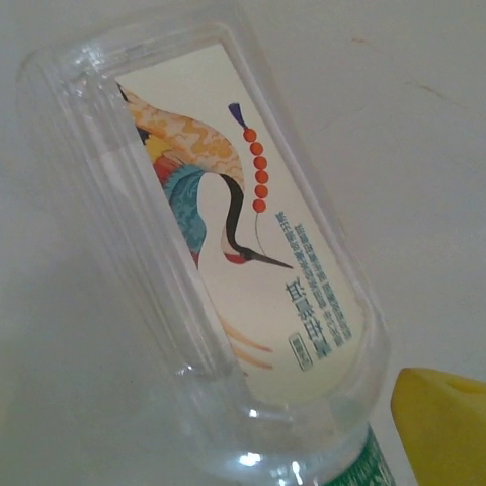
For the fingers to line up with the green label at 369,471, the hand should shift 4 centimetres to the right.
